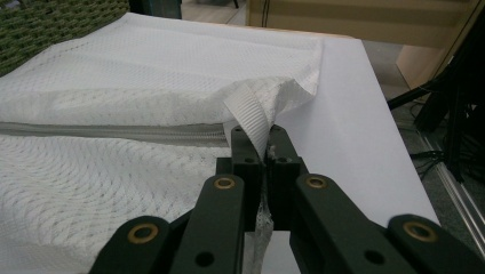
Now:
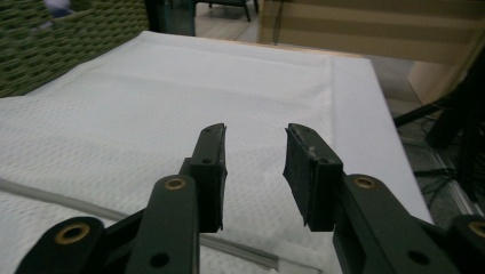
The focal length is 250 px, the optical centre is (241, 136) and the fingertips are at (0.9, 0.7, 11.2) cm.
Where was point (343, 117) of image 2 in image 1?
[335, 98]
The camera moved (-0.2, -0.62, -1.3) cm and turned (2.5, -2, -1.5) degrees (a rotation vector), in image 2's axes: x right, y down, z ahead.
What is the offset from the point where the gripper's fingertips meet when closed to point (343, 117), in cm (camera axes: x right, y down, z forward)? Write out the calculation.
Same point in image 1: (335, 98)
Lens distortion: small
Without the rotation = (335, 98) rotated by (-2.5, 2, 1.5) degrees = (345, 111)
Disparity in y = 111 − 117 = -6 px, too small to triangulate
Depth by eye ≈ 30.7 cm
Right of the camera = (x − centre x) × depth ÷ focal length = (343 − 241) × 30.7 ÷ 250 = 12.5 cm
Down from the camera = (y − centre y) × depth ÷ focal length = (117 − 136) × 30.7 ÷ 250 = -2.3 cm
Offset = (right, down, depth) − fingertips = (12.5, -2.3, 30.7) − (0.9, 0.7, 11.2) = (11.6, -3.0, 19.5) cm
Between the fingers? no
